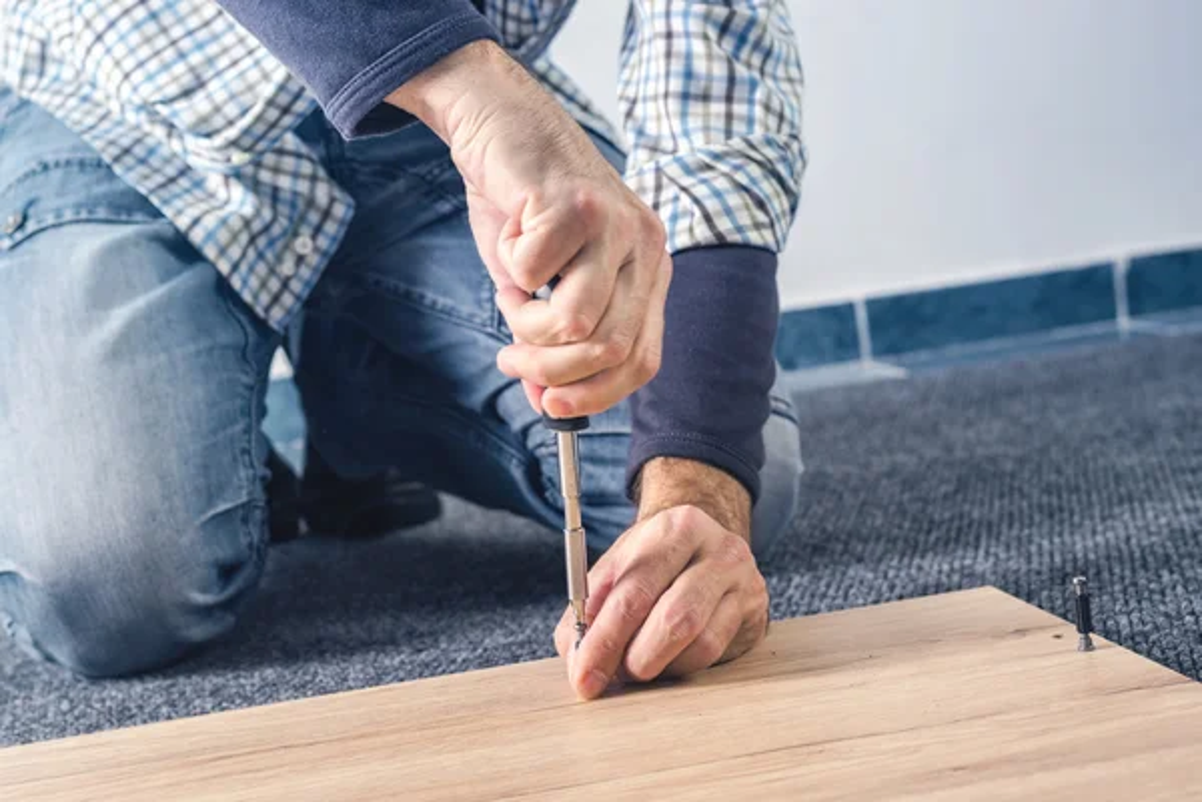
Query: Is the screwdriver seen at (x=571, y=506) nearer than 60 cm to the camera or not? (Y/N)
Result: N
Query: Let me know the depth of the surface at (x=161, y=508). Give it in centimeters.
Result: The camera's distance to the surface at (x=161, y=508) comes out to 127 cm.
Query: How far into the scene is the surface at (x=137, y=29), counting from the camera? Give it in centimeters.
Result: From the lens, the surface at (x=137, y=29) is about 132 cm away.
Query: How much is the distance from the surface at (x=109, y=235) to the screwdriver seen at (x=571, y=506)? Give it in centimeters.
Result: The screwdriver seen at (x=571, y=506) lies at a distance from the surface at (x=109, y=235) of about 46 cm.
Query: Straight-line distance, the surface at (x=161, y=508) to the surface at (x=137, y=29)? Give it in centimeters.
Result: Measured in 3D, the distance from the surface at (x=161, y=508) to the surface at (x=137, y=29) is 29 cm.
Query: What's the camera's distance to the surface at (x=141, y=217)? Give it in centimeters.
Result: The depth of the surface at (x=141, y=217) is 136 cm.
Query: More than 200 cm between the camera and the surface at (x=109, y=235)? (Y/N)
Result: N
